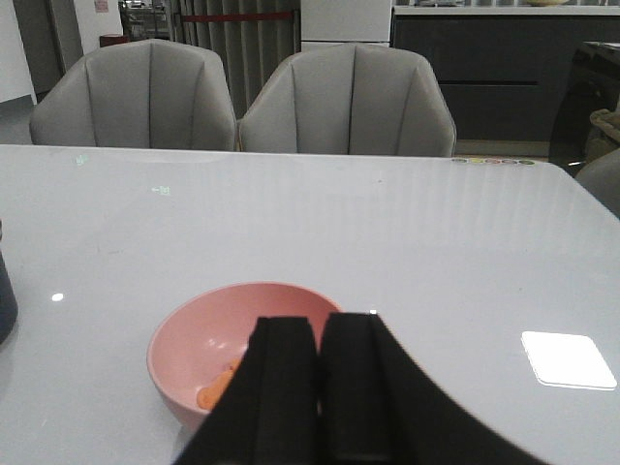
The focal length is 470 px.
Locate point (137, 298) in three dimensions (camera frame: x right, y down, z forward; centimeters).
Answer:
(-17.3, 7.5, 46.7)

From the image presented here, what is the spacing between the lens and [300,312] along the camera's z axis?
38.8 centimetres

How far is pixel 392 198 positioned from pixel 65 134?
2.749ft

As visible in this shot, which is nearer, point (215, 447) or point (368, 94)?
point (215, 447)

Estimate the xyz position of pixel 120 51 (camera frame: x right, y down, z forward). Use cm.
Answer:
(-47.0, -41.6, 116.4)

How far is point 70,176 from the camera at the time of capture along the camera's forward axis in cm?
78.1

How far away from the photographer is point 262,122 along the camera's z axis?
3.578 feet

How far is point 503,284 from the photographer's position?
0.49 metres

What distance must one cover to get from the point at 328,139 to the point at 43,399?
90.3 centimetres

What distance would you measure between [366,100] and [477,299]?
0.76 meters

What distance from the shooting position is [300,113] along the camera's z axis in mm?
1139

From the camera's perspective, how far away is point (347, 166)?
821 mm

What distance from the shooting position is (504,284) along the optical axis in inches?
19.30

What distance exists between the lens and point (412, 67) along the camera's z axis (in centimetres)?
109.6

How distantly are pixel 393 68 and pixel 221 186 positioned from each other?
581 mm

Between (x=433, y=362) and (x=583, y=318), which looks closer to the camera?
(x=433, y=362)

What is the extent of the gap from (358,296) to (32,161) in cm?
69.4

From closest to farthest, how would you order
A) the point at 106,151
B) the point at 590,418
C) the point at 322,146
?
1. the point at 590,418
2. the point at 106,151
3. the point at 322,146

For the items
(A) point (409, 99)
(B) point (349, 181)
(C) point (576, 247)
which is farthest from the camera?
(A) point (409, 99)

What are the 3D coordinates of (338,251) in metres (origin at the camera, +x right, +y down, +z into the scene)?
(0.029, 0.034, 0.551)

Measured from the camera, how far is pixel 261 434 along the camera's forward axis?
76mm

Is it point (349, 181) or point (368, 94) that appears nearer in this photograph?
point (349, 181)

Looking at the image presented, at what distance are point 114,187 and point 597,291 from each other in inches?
25.92
